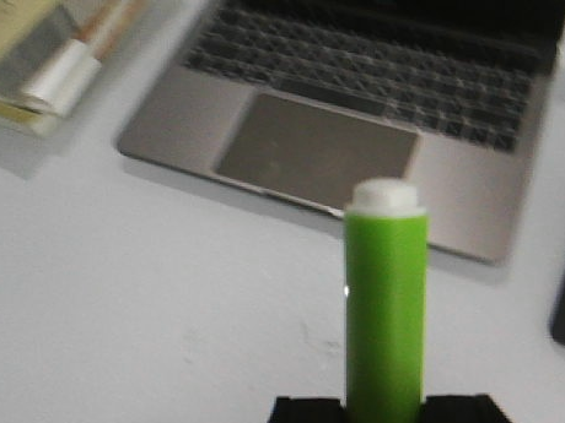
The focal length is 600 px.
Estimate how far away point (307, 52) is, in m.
0.51
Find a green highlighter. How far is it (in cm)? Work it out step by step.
Pixel: (386, 223)
Endpoints: (346, 383), (421, 383)
Apparent size = 421 - 346 = 75 px
Actual size ≈ 1.3 cm
Distance from the camera = focal length × actual size / apparent size = 600 × 1.3 / 75 = 10.4 cm
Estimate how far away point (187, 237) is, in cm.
43.2
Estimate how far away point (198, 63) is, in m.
0.50
